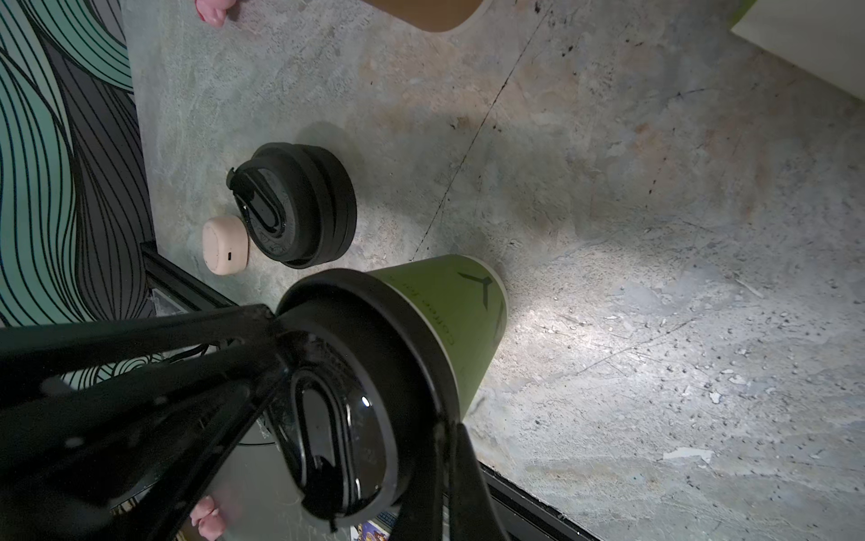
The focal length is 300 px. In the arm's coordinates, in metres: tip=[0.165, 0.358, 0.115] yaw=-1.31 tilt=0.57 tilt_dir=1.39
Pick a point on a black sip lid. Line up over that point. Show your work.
Black sip lid: pixel (293, 190)
Going straight down, the gripper lands at: (475, 393)
Gap right in the picture ≈ -0.150 m
Gap up in the picture ≈ 0.071 m
Picture right, in the arm's axes = (cos(yaw), sin(yaw)) = (cos(-1.31), sin(-1.31)) = (0.258, -0.966)
Picture up, in the arm's axes = (-sin(yaw), cos(yaw)) = (0.966, 0.258)
Move = gap right × picture right + gap up × picture up = -0.150 × (0.258, -0.966) + 0.071 × (0.966, 0.258) = (0.030, 0.163) m
New position = tip + move = (0.165, 0.358) + (0.030, 0.163) = (0.195, 0.521) m
Length of the move = √(0.030² + 0.163²) = 0.166 m
Lined up already (within 0.02 m)? 0.166 ≥ 0.02, so no
